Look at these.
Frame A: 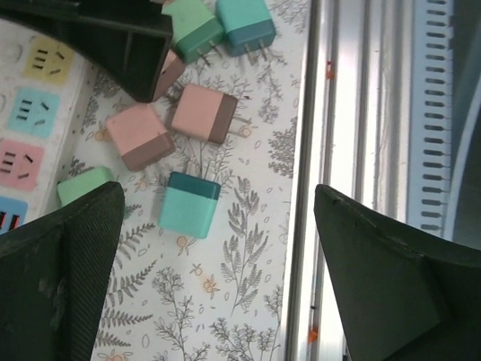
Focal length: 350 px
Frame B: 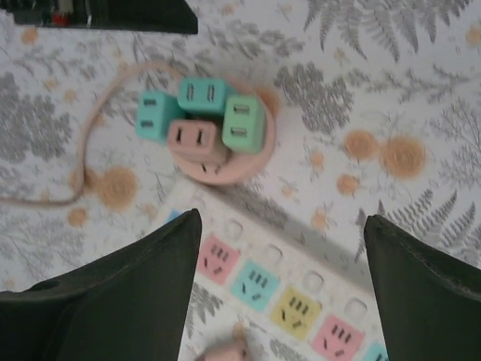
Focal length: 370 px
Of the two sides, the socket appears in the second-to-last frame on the left.
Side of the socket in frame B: right.
